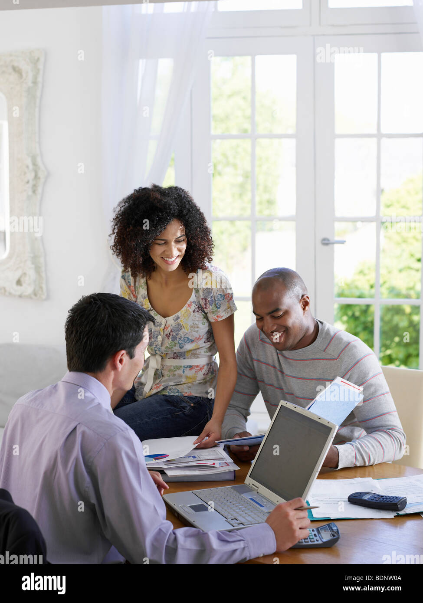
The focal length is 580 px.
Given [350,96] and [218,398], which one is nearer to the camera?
[218,398]

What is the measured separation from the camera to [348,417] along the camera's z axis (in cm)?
181

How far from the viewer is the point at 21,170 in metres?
3.40

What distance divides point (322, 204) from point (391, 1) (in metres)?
1.12

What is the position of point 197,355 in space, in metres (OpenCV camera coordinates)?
(-0.05, 0.20, 2.18)

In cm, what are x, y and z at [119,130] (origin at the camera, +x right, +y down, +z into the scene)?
(-51, -95, 323)

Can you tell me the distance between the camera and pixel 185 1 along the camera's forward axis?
299cm

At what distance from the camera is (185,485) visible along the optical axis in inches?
57.6

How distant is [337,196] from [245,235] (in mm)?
553

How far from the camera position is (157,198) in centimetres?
216

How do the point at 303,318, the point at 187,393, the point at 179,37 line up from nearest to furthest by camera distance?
the point at 303,318
the point at 187,393
the point at 179,37

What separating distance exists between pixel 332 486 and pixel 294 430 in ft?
0.67

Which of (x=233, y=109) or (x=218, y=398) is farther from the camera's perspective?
(x=233, y=109)

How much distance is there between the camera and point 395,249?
10.7 feet

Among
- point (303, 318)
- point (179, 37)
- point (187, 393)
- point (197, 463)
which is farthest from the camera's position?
point (179, 37)

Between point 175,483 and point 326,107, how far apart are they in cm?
237

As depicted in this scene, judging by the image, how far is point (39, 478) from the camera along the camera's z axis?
3.70ft

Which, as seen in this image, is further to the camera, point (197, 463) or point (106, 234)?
point (106, 234)

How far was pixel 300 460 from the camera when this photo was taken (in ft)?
4.23

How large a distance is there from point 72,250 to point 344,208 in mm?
1579

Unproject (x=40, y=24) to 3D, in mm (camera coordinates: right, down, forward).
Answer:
(-973, -1579, 3324)

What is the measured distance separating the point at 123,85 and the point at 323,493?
101 inches

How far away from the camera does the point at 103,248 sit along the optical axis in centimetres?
334
